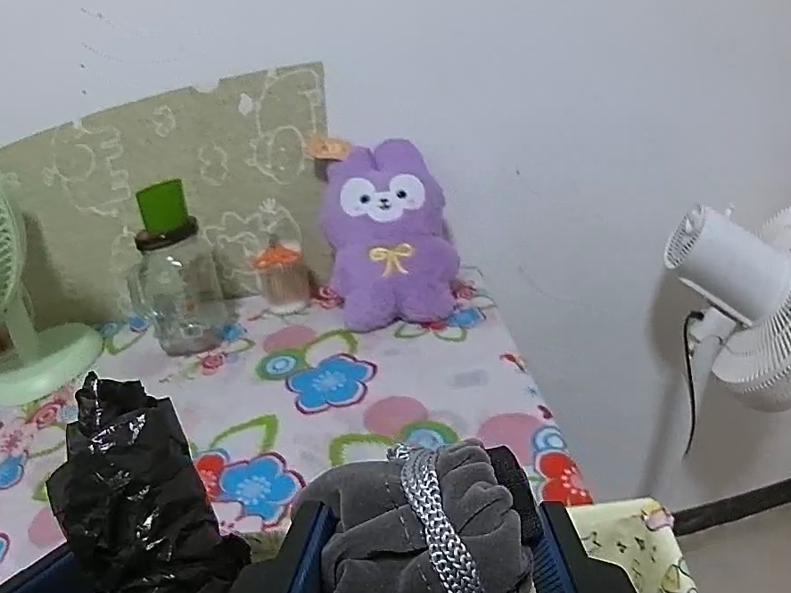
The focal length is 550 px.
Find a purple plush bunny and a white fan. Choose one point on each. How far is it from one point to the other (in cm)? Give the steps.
Purple plush bunny: at (393, 267), depth ≈ 55.0 cm
White fan: at (790, 292), depth ≈ 55.4 cm
Gap across the image ≈ 47.0 cm
Depth gap = 55.4 - 55.0 = 0.4 cm
Straight-line distance = √(gap across the image² + depth gap²) = √(47.0² + 0.4²) = 47.0 cm
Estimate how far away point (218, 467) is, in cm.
40.9
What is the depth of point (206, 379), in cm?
52.1
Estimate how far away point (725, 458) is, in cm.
100.4
